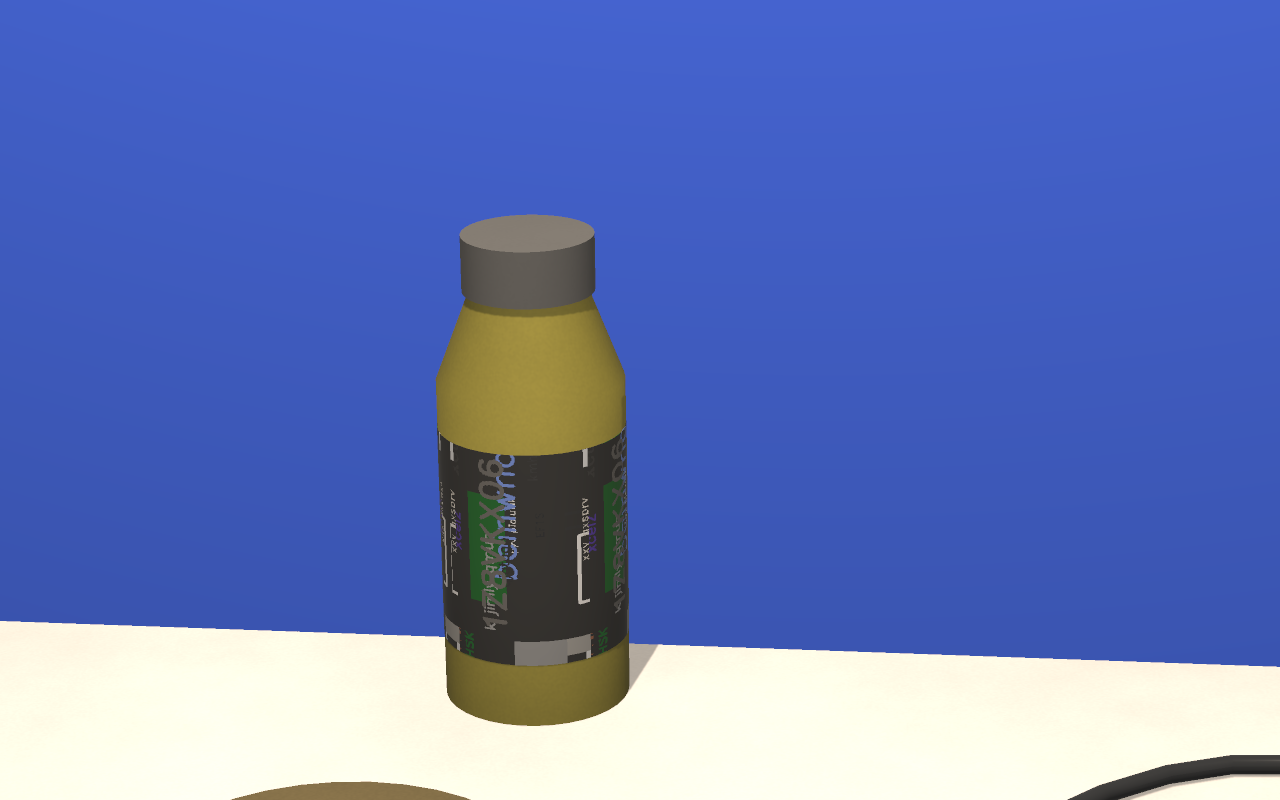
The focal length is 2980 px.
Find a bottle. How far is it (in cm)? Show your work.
Position in the image: (533, 481)
Opposite edges: (527, 215), (538, 725)
Size in the image = √((538 - 527)² + (725 - 215)²) = 510 px
Real size ≈ 11.6 cm
Distance from the camera = focal length × real size / size in the image = 2980 × 11.6 / 510 = 67.8 cm
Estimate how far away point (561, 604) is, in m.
0.67
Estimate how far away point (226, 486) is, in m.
1.00
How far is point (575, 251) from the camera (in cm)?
65.2
